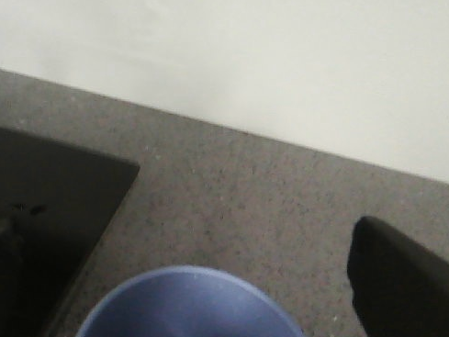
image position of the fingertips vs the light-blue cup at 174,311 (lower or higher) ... higher
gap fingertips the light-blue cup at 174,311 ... 0.09 meters
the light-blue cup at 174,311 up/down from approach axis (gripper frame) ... 0.07 meters down
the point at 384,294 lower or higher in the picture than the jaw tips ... lower
